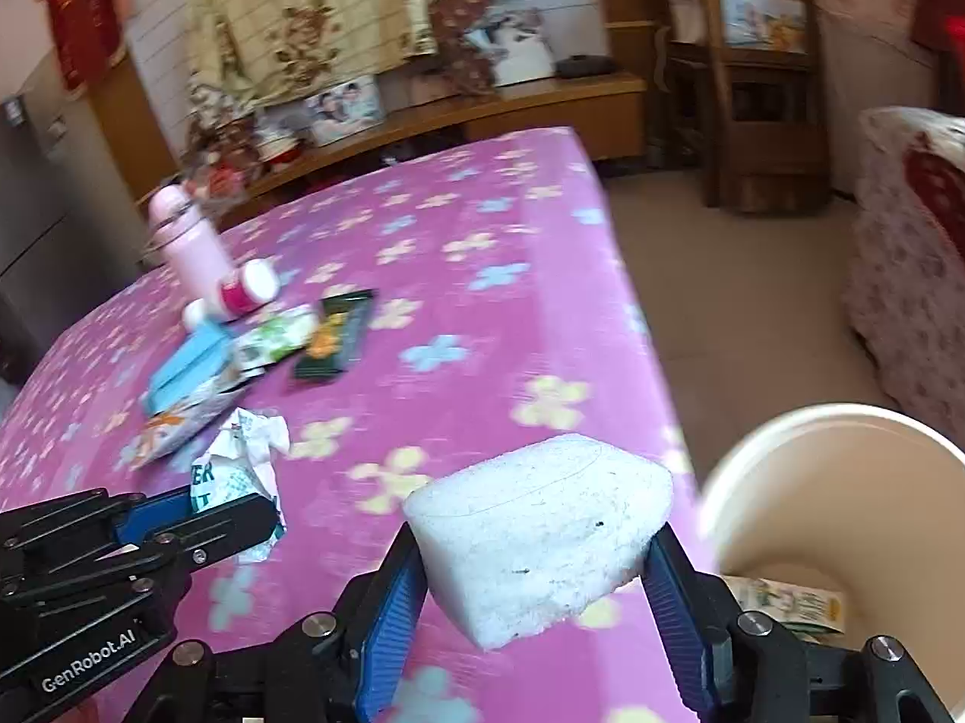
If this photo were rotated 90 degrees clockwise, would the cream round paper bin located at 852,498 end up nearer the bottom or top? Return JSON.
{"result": "bottom"}

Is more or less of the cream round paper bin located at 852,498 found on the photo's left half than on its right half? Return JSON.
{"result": "less"}

